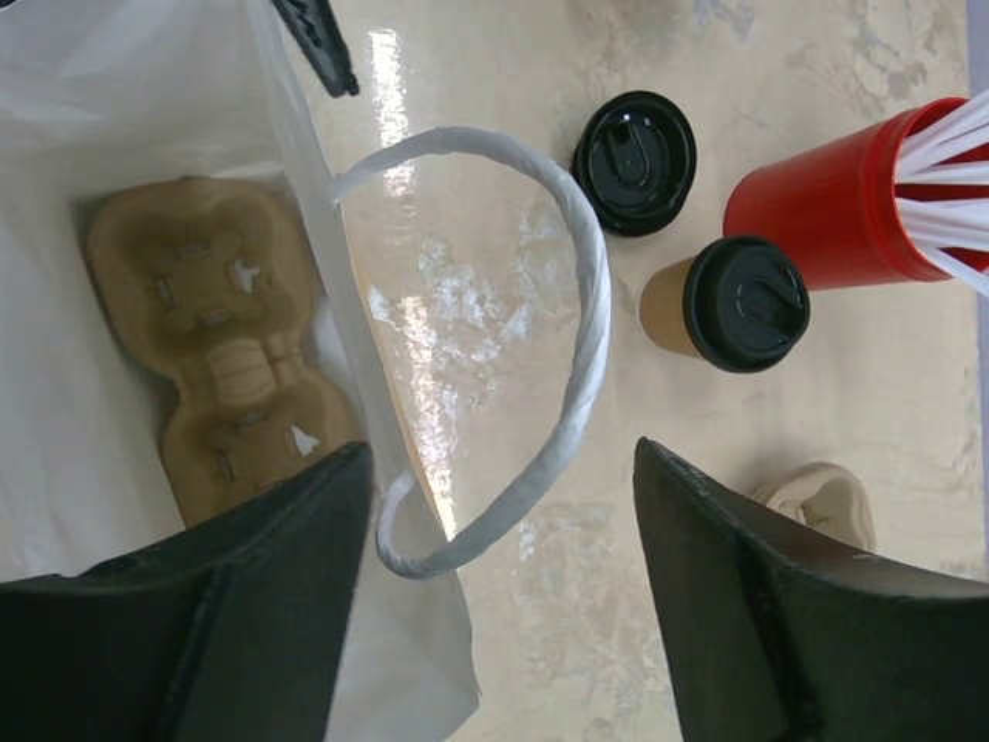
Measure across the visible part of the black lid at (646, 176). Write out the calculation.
True span: about 9.3 cm
Opposite edges: (605, 105), (672, 220)
Span in pixels = sqrt((672 - 605)^2 + (220 - 105)^2) = 133 px
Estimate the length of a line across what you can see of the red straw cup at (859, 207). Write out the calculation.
True span: about 9.9 cm
Opposite edges: (835, 141), (886, 281)
Span in pixels = sqrt((886 - 835)^2 + (281 - 141)^2) = 149 px
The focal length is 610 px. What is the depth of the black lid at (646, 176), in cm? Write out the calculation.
Distance = focal length * true span / span in pixels = 610 * 9.3 / 133 = 42.7 cm
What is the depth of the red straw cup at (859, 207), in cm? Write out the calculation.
Distance = focal length * true span / span in pixels = 610 * 9.9 / 149 = 40.5 cm
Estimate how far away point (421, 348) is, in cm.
42.4
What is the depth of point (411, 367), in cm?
42.2
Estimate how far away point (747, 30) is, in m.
0.48
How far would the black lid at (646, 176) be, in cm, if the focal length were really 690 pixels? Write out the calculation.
Distance = focal length * true span / span in pixels = 690 * 9.3 / 133 = 48.2 cm
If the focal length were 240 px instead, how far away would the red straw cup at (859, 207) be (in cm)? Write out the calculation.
Distance = focal length * true span / span in pixels = 240 * 9.9 / 149 = 15.9 cm
